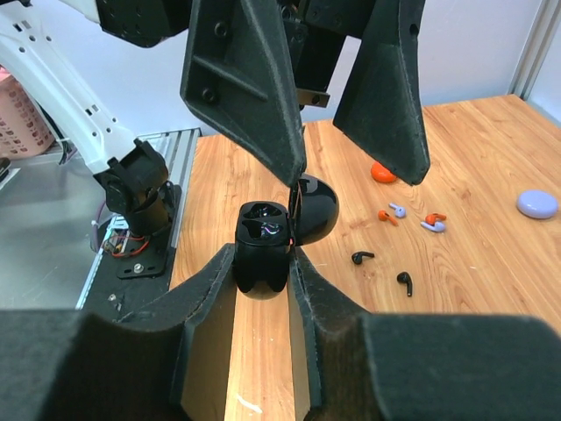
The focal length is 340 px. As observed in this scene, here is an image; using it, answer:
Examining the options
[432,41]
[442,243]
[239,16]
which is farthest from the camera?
[432,41]

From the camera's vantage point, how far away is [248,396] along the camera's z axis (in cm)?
36.1

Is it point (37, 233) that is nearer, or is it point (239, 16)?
point (239, 16)

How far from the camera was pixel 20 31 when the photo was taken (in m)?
0.367

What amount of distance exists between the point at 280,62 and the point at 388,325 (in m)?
0.118

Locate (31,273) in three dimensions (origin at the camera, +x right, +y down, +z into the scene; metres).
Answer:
(-0.382, 0.101, 0.524)

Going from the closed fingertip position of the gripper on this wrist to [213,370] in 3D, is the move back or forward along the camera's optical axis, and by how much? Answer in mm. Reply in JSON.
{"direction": "back", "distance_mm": 62}

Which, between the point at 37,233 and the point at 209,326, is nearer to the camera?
the point at 209,326

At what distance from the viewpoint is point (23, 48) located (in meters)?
0.370

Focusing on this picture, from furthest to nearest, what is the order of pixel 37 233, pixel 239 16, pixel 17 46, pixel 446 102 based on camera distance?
pixel 446 102 → pixel 37 233 → pixel 17 46 → pixel 239 16

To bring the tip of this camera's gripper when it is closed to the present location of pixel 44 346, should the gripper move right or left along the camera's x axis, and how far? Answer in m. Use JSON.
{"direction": "left", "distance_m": 0.016}

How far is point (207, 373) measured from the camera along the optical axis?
3.12 inches

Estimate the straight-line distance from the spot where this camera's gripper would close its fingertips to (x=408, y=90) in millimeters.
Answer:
105

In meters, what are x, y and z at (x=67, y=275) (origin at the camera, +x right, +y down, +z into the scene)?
(-0.320, 0.103, 0.512)

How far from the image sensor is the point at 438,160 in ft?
2.002

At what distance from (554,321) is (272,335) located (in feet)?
1.055

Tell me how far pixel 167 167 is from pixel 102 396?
69.1cm

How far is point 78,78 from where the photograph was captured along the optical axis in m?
0.414

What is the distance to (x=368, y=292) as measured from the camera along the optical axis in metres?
0.436

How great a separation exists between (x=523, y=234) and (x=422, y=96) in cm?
41.1

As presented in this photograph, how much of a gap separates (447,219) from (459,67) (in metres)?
0.408

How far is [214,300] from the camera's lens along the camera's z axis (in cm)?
8.7

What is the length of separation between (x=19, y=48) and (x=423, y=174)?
43.8 cm

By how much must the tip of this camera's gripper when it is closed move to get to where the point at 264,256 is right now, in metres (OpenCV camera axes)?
(0.002, -0.002, -0.025)

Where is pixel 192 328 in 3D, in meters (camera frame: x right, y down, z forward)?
(-0.016, 0.023, 0.065)

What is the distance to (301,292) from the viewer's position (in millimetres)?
93

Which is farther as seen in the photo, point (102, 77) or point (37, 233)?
point (102, 77)
